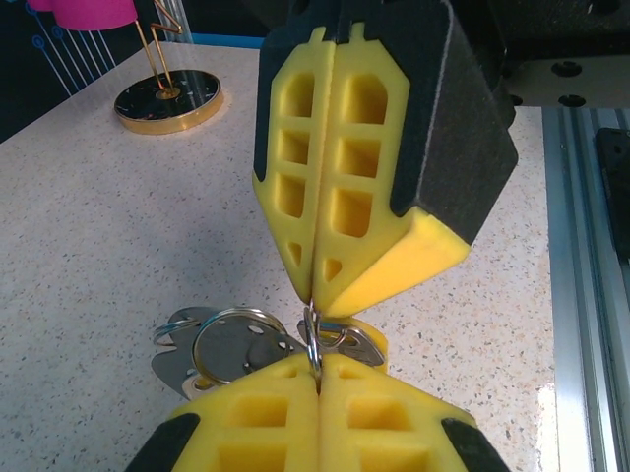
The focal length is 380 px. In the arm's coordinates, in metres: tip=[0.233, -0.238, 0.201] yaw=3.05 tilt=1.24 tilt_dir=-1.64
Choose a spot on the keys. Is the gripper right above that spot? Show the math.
Keys: pixel (245, 357)
Going straight down, the gripper lands: below the picture
Offset right in the picture ~ -0.023 m
Offset up in the picture ~ 0.014 m
Picture right, in the arm's axes = (cos(yaw), sin(yaw)) = (cos(3.05), sin(3.05)) = (-0.996, 0.091)
Picture up, in the arm's axes = (-sin(yaw), cos(yaw)) = (-0.091, -0.996)
Move = offset right * picture right + offset up * picture up = -0.023 * (-0.996, 0.091) + 0.014 * (-0.091, -0.996) = (0.022, -0.016) m
New position = tip + move = (0.233, -0.238) + (0.022, -0.016) = (0.255, -0.254) m
Distance to move = sqrt(0.022**2 + (-0.016)**2) = 0.027 m
Lined up (within 0.02 m)? 0.027 >= 0.02, so no
